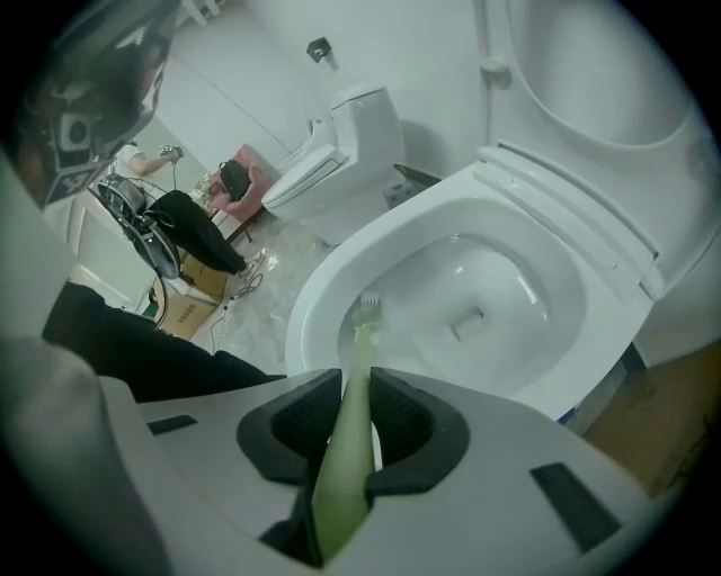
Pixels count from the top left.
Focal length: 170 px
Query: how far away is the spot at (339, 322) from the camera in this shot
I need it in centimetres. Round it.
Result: 29 centimetres from the camera.
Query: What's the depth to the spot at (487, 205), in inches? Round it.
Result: It's 9 inches away.
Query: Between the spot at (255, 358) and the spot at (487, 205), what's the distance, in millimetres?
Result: Roughly 1147 millimetres in a straight line.
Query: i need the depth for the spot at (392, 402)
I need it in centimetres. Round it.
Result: Around 8 centimetres.
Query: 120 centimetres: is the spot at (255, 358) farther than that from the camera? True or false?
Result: false
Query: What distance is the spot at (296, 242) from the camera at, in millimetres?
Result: Approximately 1235 millimetres.
